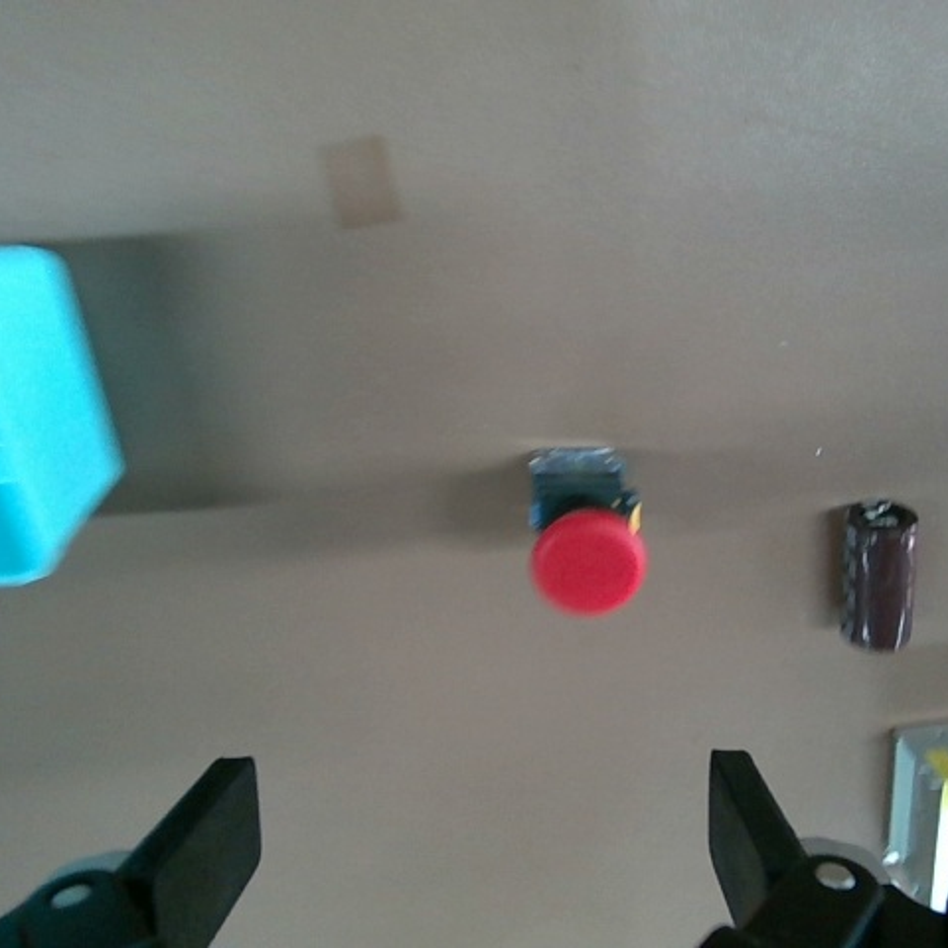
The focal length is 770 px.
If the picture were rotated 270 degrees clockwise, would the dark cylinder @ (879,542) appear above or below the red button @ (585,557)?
above
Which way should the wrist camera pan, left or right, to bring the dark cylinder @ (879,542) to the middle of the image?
right
